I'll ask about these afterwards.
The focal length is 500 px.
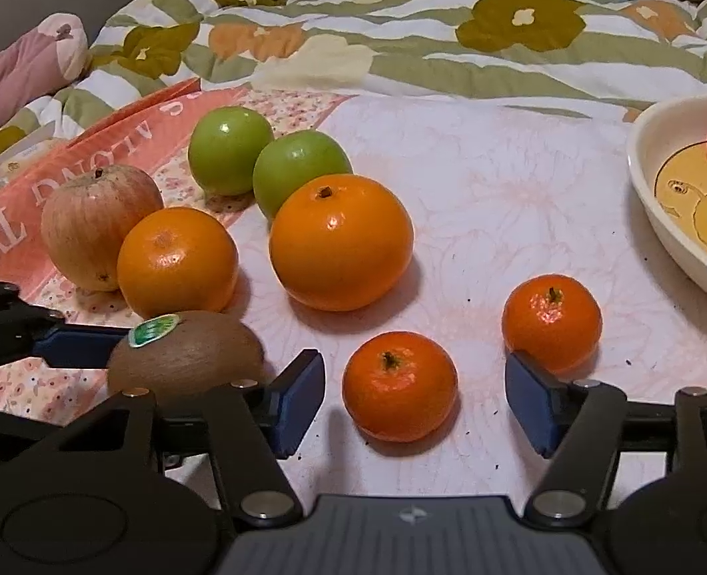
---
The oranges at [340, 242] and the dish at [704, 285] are 0.148 m apart.
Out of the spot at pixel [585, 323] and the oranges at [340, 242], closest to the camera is the spot at pixel [585, 323].
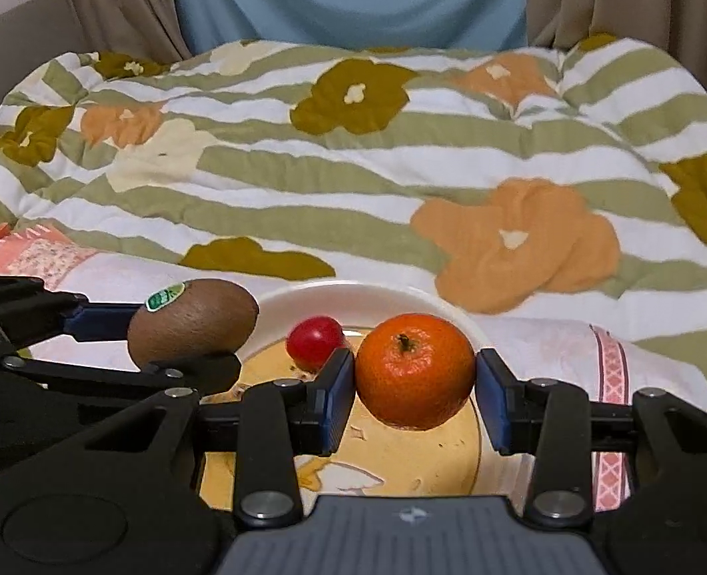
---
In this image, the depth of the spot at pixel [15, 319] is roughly 0.173 m.
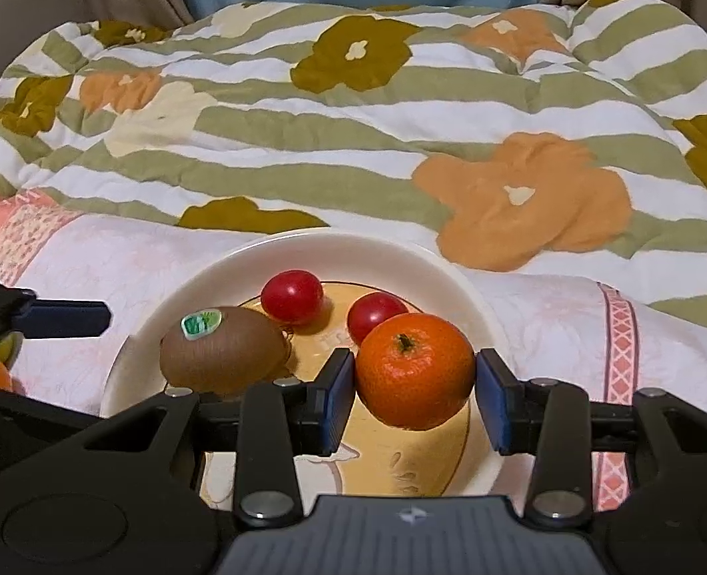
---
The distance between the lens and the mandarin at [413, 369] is 0.128 m.
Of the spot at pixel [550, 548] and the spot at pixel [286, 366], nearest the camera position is the spot at pixel [550, 548].
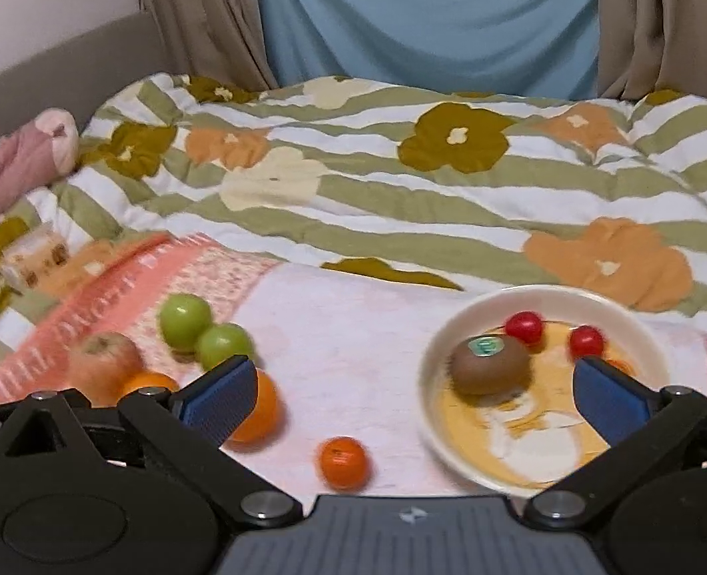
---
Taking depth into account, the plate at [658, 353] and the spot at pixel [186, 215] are 0.964 m apart.
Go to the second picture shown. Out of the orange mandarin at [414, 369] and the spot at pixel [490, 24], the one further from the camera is the spot at pixel [490, 24].
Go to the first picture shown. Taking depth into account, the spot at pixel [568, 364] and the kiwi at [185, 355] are 0.135 m apart.
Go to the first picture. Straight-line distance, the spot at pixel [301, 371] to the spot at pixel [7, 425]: 0.087 m.
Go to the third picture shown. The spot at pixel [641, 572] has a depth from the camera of 0.041 m.
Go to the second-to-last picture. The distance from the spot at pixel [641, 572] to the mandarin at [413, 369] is 0.089 m.
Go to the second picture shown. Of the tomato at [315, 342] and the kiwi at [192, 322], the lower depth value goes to the kiwi.
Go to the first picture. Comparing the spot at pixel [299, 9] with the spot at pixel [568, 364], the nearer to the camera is the spot at pixel [568, 364].
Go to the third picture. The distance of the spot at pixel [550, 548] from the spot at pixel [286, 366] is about 0.217 m.
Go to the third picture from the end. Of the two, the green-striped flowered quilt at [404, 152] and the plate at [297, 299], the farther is the green-striped flowered quilt.
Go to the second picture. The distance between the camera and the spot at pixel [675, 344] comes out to 0.450 m.
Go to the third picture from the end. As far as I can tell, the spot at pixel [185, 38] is 1.494 m from the camera.
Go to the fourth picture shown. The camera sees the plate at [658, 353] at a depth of 0.328 m.
